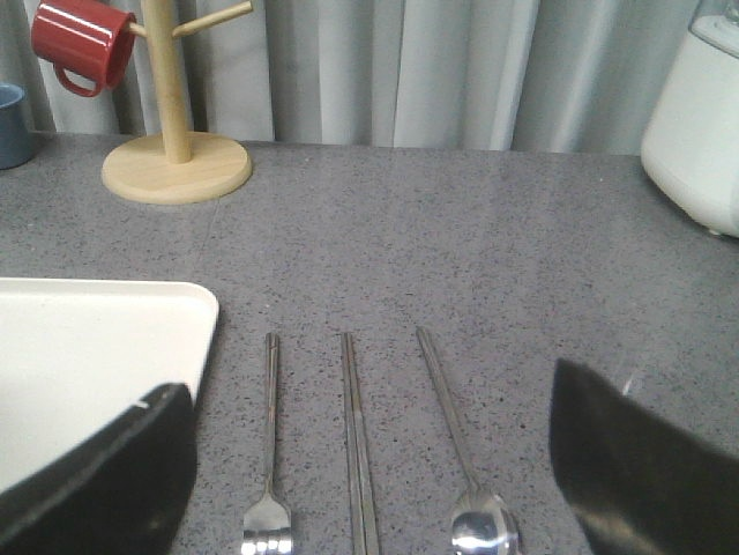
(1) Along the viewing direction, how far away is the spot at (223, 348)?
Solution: 40 cm.
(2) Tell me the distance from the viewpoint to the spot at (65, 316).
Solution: 41 cm.
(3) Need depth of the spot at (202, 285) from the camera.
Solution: 46 cm.
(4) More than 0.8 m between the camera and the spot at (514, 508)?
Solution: No.
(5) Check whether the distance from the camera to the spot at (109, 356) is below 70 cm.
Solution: Yes.
